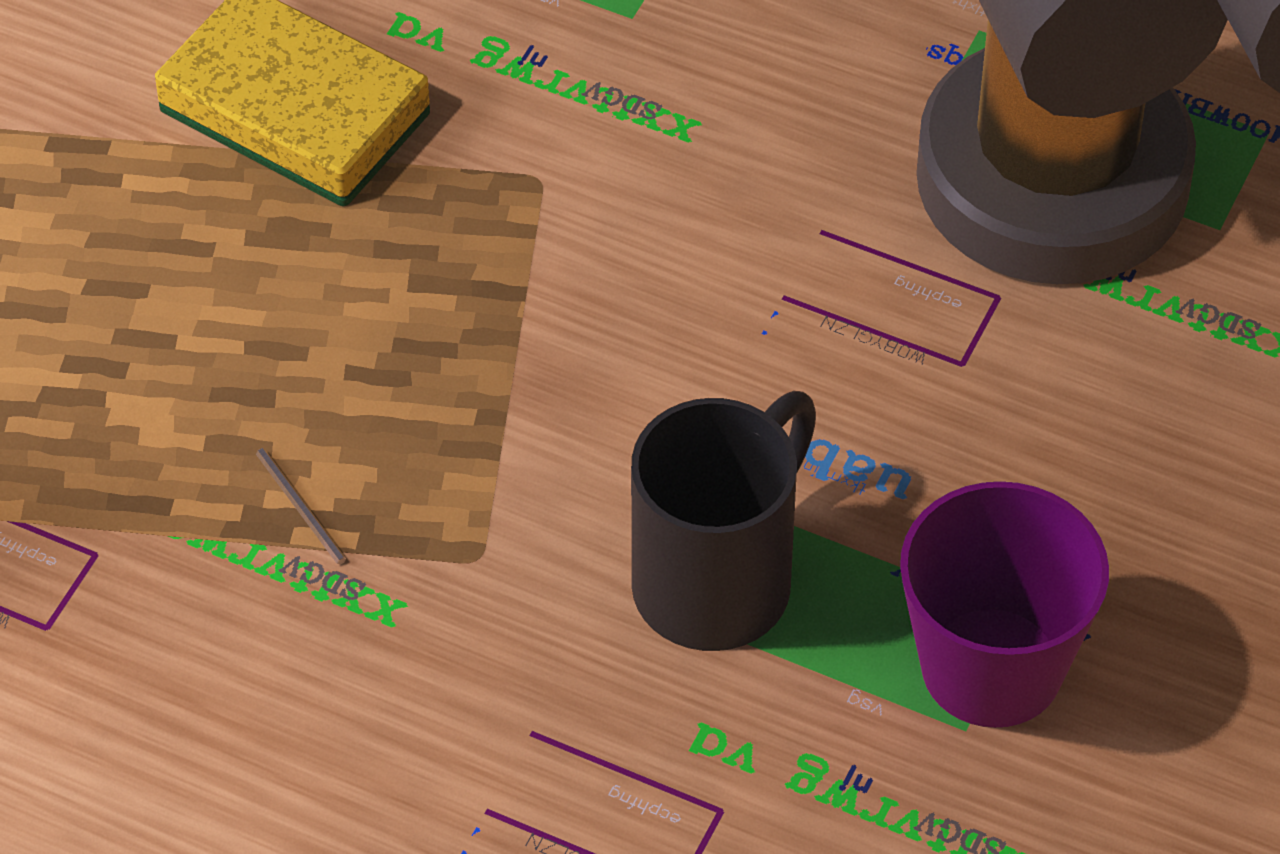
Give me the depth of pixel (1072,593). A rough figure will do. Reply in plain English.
From the viewpoint of this photo, pixel (1072,593) is 1.8 metres away.
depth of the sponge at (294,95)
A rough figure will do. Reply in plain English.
The sponge at (294,95) has a depth from the camera of 1.9 metres.
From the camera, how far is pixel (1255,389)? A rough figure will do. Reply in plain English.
Measured from the camera, pixel (1255,389) is 1.9 metres away.
